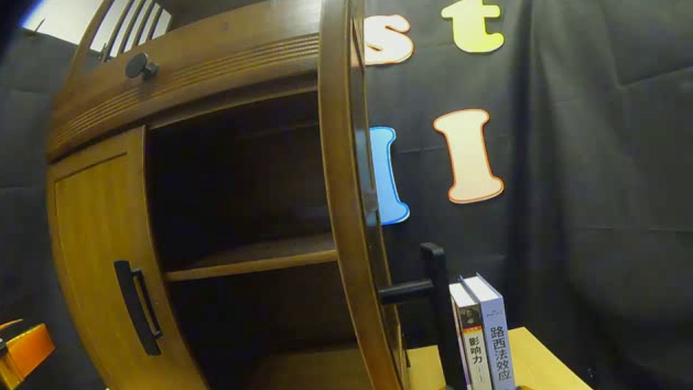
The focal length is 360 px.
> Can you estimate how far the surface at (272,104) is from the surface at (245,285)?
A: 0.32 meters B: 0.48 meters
B
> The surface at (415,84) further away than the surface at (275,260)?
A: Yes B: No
A
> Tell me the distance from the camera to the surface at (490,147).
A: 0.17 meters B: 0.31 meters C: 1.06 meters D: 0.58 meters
C
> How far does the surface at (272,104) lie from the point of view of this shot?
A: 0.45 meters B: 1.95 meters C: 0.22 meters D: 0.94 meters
A
